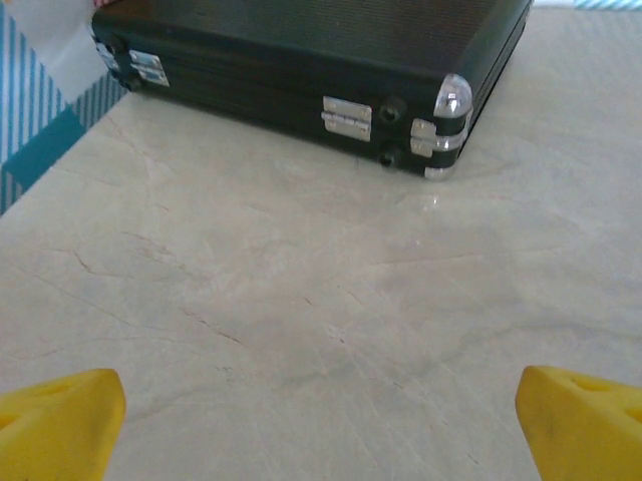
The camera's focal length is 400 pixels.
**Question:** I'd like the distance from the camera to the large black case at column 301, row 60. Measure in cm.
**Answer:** 23.3 cm

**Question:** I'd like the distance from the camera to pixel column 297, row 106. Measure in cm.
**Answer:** 25.2 cm

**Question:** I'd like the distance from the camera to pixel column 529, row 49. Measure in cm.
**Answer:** 33.7 cm

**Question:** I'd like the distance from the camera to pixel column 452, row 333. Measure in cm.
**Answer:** 18.6 cm

